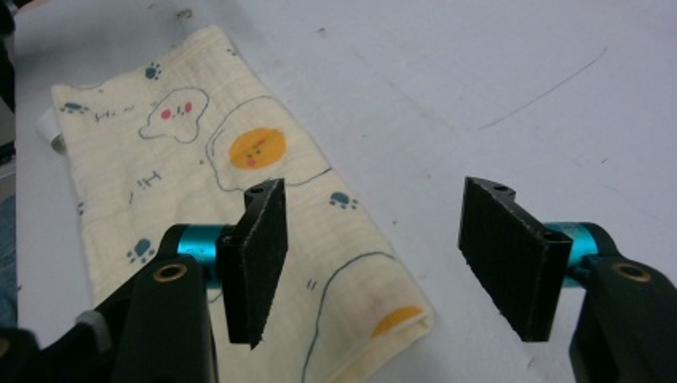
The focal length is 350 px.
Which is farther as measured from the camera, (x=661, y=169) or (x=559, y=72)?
(x=559, y=72)

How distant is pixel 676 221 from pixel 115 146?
0.338 meters

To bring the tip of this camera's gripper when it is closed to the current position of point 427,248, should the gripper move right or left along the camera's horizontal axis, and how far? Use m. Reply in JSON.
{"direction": "right", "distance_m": 0.036}

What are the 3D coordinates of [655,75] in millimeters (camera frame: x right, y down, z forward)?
(196, -71, 214)

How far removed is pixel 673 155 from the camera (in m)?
0.182

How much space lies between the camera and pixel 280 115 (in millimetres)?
224

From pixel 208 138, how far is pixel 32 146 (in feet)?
0.504

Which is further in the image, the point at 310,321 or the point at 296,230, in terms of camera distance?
the point at 296,230

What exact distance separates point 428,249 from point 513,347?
54 mm

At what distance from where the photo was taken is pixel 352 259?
158 millimetres

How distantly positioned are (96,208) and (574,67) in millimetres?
325

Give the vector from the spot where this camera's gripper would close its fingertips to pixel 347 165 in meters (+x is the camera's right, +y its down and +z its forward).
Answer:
(-0.003, -0.022, 0.098)

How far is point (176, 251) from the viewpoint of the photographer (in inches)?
2.97

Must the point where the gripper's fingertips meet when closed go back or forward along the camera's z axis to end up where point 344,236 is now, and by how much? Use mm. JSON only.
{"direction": "forward", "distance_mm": 55}

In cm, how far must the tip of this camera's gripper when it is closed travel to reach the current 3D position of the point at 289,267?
7.2

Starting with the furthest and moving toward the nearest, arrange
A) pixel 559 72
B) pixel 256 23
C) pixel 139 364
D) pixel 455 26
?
1. pixel 256 23
2. pixel 455 26
3. pixel 559 72
4. pixel 139 364

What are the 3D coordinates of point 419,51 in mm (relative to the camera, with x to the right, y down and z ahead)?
(61, -105, 260)

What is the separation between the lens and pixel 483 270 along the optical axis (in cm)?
9.2

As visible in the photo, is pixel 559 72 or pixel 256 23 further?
pixel 256 23

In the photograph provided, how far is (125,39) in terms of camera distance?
34.0 cm

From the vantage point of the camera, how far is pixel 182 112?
0.259 metres

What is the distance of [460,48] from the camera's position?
0.837 feet

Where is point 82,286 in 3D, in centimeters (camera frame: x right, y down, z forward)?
(-14.2, 5.3, 19.1)

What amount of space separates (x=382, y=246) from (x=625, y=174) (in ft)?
0.442

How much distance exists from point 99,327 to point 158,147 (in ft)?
0.682

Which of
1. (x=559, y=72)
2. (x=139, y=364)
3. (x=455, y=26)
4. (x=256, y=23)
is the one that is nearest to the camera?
(x=139, y=364)

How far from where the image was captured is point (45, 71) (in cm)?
32.9
